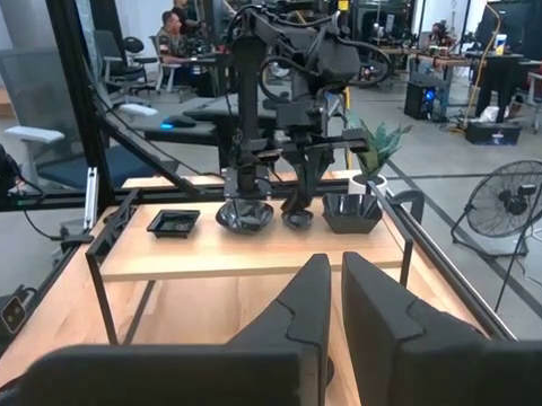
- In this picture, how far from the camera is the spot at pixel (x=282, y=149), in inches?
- Estimated at 21.8 inches.
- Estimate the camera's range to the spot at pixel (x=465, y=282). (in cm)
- The depth is 62.6 centimetres.
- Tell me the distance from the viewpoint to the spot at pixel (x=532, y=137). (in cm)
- 429.7 centimetres, roughly.
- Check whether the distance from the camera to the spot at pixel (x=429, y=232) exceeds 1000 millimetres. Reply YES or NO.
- YES
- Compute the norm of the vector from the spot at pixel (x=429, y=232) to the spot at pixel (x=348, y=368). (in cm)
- Looks like 214.5 centimetres.
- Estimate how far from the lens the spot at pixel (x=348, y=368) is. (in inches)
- Roughly 19.6 inches.
